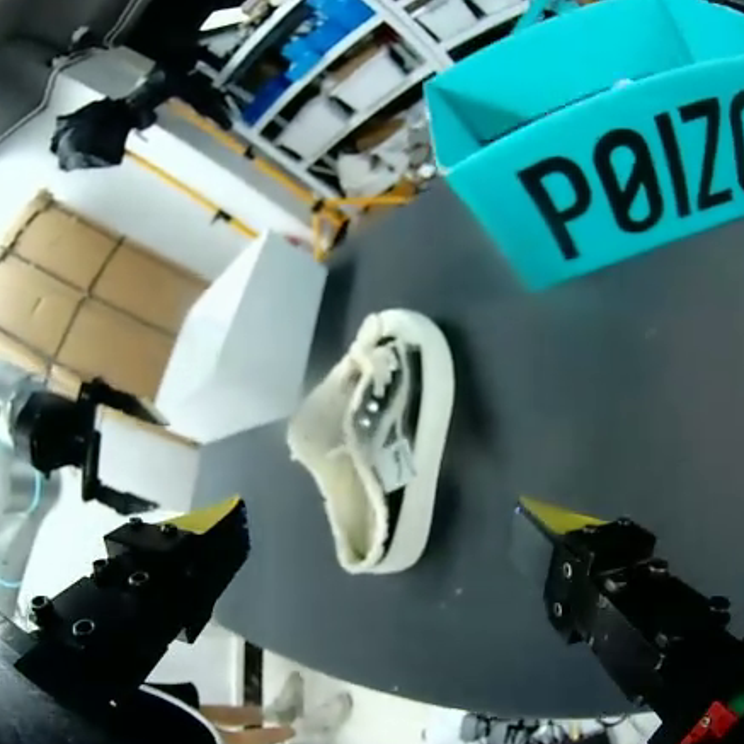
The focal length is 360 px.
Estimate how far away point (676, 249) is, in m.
0.22
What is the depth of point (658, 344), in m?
0.22
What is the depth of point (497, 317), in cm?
34.0
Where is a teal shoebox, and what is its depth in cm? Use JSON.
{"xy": [610, 159], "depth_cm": 18.0}
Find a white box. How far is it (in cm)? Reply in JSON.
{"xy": [378, 74], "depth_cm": 148.2}
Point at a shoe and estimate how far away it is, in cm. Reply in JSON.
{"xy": [368, 431], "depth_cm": 28.3}
